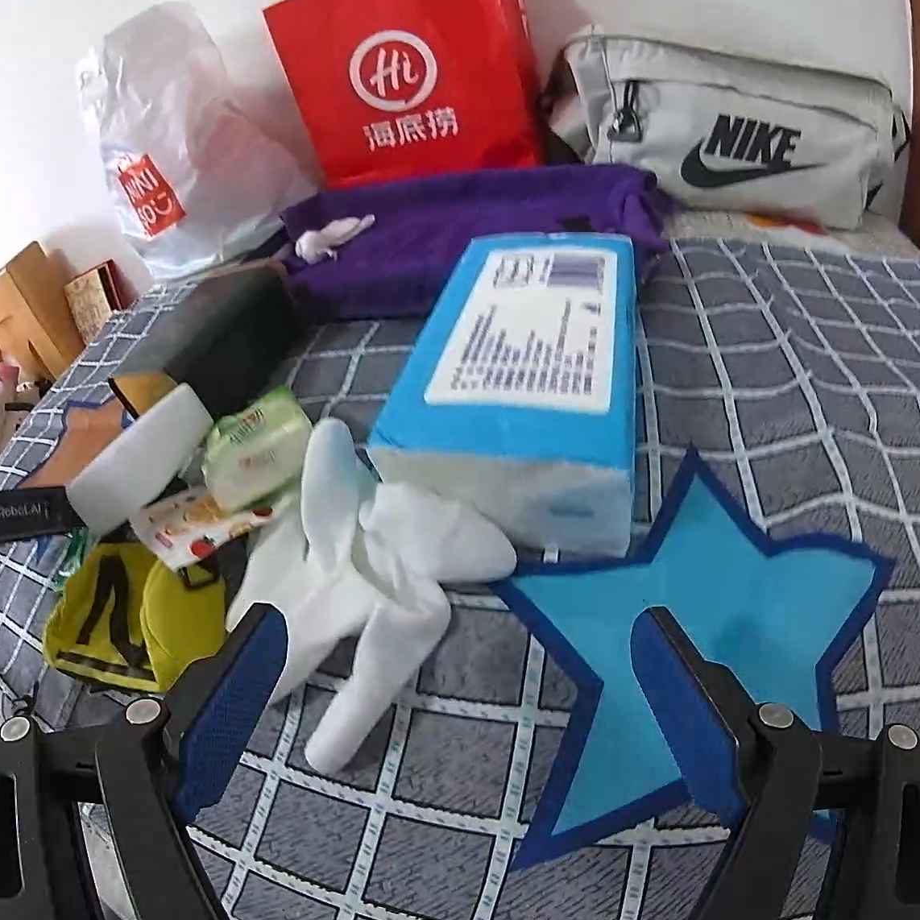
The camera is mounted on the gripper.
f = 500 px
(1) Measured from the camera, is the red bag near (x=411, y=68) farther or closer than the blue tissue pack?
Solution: farther
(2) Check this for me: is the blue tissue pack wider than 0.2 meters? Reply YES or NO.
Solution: NO
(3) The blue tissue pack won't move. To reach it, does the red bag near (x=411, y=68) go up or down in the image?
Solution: down
